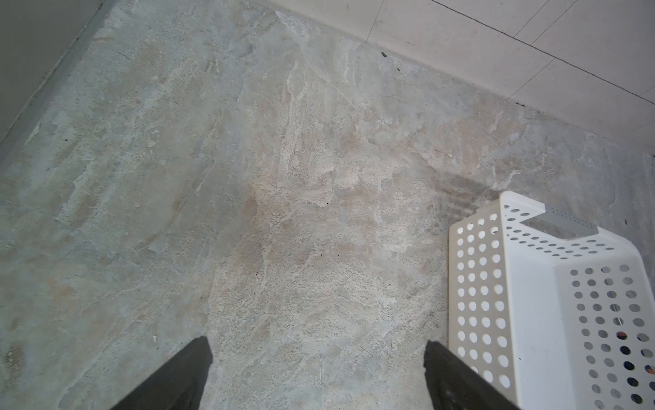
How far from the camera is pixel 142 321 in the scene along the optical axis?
7.95 inches

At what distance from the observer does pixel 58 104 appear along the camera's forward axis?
0.239 meters

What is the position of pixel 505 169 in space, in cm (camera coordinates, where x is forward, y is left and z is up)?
(39.4, -31.6, 6.4)

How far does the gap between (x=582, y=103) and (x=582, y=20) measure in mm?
167

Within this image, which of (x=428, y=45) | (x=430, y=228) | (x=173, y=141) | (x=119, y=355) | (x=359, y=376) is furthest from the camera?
(x=428, y=45)

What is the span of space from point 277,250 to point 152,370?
140mm

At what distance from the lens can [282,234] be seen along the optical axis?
0.850 feet

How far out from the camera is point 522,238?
323 mm

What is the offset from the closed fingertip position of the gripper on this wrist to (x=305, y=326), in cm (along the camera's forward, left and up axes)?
(14.1, 1.7, -6.3)

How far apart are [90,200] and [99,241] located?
0.132 ft

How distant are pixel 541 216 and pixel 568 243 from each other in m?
0.076

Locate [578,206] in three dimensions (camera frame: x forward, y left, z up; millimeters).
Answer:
(410, -460, 4)

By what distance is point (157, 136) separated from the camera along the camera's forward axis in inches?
10.06

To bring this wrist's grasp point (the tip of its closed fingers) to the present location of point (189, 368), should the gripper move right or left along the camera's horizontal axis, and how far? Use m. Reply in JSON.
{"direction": "left", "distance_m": 0.043}

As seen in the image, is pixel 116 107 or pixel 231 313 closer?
pixel 231 313

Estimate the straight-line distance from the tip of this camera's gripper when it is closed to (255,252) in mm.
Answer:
167

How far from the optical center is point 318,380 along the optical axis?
22.4 cm

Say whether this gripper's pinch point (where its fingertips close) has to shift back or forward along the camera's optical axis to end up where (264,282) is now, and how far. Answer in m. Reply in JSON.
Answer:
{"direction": "forward", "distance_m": 0.143}

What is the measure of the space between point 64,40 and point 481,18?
0.592 m

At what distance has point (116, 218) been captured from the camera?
221 mm

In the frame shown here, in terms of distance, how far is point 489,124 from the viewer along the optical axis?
1.384 feet

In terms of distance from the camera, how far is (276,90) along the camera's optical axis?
0.319 meters

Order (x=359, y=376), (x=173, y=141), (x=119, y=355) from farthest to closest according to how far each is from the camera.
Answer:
(x=173, y=141)
(x=359, y=376)
(x=119, y=355)

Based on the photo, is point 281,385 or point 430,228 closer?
point 281,385

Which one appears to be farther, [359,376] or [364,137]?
[364,137]

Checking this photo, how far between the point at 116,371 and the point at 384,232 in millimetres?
288

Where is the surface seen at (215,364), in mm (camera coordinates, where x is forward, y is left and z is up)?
(207, 96, -131)
